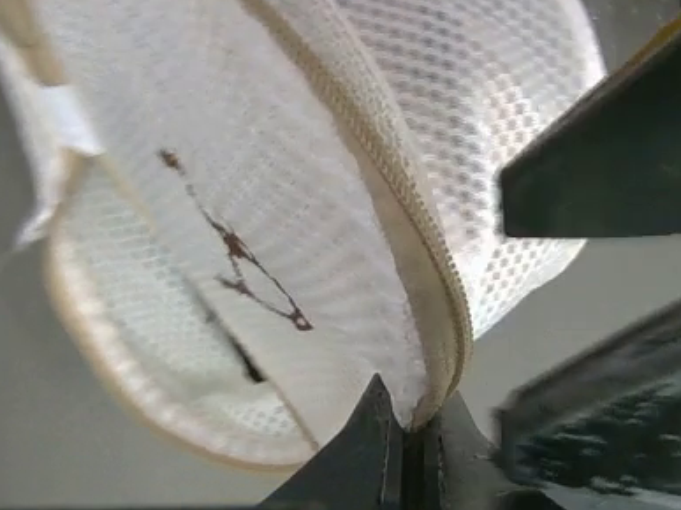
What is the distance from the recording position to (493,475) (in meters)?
0.09

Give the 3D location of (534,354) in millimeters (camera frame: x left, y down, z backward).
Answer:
(-111, 57, -381)

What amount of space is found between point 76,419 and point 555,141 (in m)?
0.27

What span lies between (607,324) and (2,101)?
0.33 meters

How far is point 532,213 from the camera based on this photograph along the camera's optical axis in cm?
11.1

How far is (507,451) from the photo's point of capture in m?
0.08

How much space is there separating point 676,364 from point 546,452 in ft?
0.07

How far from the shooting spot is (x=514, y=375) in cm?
37.9

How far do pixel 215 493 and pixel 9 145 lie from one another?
0.587 feet

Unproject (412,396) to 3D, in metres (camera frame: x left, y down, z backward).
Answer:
(-0.013, 0.025, -0.118)

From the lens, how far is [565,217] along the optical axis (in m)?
0.11

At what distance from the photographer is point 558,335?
384 mm

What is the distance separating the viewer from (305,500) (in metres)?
0.08

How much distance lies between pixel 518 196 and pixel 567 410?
0.163 ft

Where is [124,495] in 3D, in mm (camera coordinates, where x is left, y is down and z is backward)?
(99, 111, -320)

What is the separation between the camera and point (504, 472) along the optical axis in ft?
0.28

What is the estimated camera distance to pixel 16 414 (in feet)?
0.99
